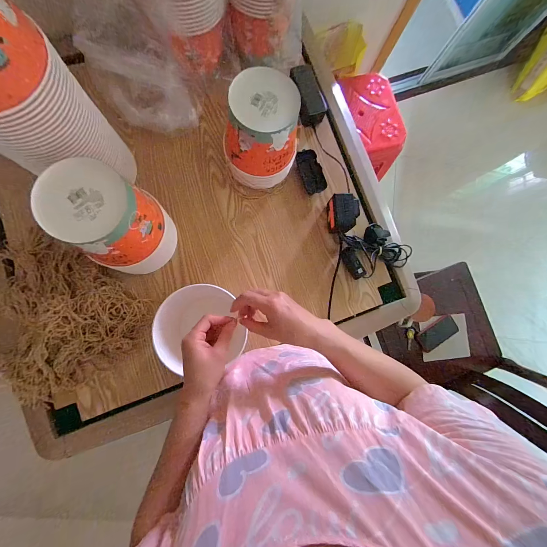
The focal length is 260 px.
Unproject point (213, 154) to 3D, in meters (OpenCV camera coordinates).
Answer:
(-0.145, -0.290, 0.644)

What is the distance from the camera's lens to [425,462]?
234 mm

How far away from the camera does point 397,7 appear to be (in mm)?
976

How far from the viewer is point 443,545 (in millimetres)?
182

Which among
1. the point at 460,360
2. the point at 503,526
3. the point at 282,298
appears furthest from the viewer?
the point at 460,360

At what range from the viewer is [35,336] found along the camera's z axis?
19.92 inches

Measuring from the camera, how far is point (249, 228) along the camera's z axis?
63.2 centimetres

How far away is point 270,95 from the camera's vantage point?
1.573 ft

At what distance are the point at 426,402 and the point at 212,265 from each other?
469mm

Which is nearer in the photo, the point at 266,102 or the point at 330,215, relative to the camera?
the point at 266,102

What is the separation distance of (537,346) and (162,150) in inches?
50.60

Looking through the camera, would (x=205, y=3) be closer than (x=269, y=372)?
No

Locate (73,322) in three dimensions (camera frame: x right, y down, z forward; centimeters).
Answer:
(-38.7, 9.4, 51.3)

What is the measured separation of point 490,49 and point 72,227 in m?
2.39

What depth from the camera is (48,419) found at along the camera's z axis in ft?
1.79

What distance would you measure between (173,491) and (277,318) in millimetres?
243

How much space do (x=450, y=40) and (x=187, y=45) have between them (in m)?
1.72

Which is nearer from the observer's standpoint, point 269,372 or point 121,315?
point 269,372

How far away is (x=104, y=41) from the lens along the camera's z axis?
51.2cm

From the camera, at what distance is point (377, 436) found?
26.9 cm

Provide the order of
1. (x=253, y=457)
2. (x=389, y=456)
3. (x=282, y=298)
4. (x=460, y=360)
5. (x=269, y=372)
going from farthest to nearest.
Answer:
(x=460, y=360), (x=269, y=372), (x=282, y=298), (x=253, y=457), (x=389, y=456)

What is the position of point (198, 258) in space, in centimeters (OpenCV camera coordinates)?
(-17.3, -3.6, 60.6)

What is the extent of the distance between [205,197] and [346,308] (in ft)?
1.41
